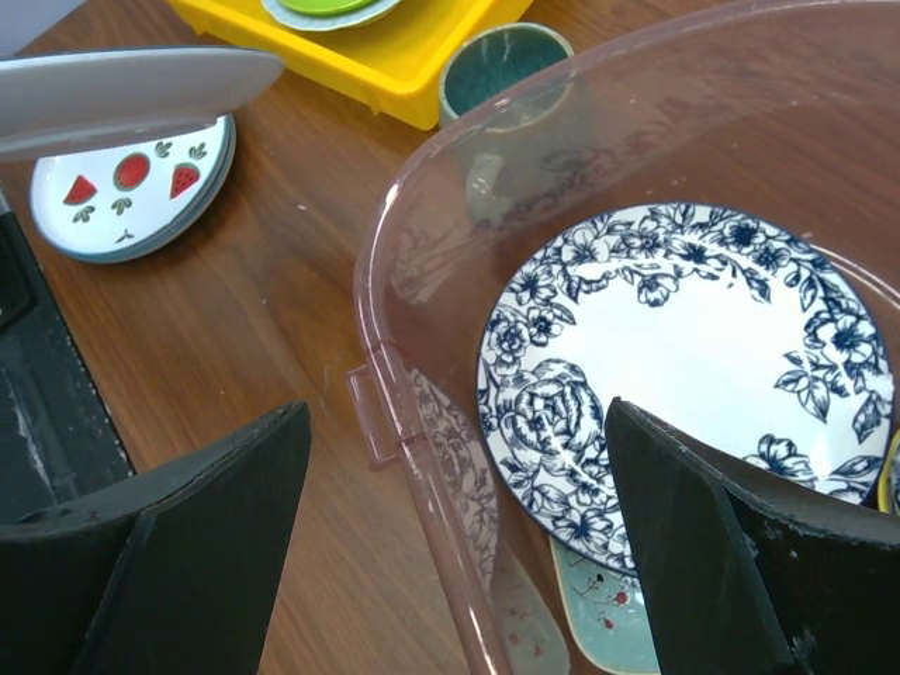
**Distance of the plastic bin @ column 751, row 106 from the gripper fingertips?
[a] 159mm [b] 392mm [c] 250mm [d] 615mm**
[c] 250mm

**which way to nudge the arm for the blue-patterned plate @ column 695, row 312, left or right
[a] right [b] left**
[a] right

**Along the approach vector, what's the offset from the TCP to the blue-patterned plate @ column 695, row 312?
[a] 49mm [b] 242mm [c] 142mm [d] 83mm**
[c] 142mm

